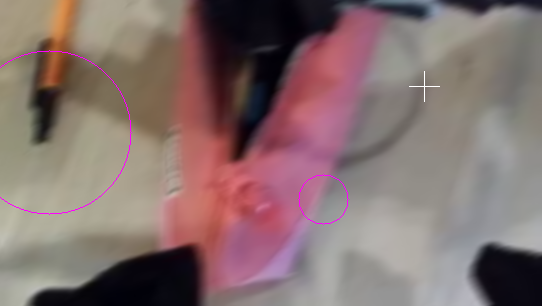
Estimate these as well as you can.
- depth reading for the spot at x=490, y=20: 43 centimeters.
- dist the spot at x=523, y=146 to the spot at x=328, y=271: 15 centimeters.
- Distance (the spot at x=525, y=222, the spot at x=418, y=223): 7 centimeters.
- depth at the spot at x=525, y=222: 40 centimeters.
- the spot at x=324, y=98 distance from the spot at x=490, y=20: 17 centimeters.
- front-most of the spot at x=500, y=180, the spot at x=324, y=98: The spot at x=324, y=98.
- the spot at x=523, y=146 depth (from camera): 41 centimeters.
